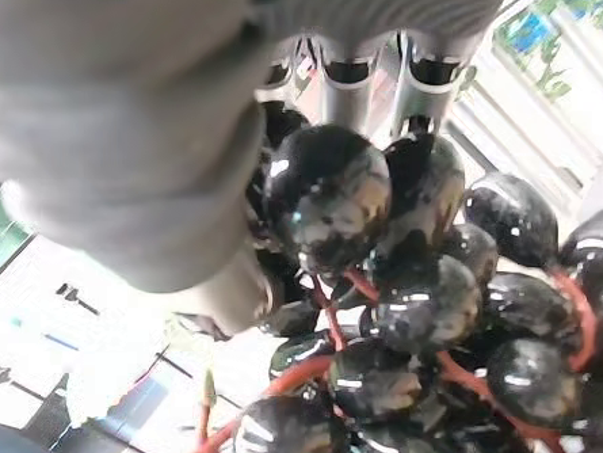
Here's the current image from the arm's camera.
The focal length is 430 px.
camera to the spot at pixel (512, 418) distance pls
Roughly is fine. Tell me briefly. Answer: 98 millimeters, roughly.
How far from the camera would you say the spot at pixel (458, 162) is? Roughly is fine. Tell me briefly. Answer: About 110 millimeters from the camera.
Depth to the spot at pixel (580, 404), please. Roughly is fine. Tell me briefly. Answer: Estimated at 97 millimeters.
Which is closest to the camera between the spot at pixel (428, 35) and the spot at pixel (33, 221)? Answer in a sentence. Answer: The spot at pixel (33, 221) is closest.
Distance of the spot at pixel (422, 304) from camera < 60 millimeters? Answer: No
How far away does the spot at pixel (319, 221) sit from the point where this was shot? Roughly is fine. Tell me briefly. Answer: Roughly 88 millimeters from the viewpoint.
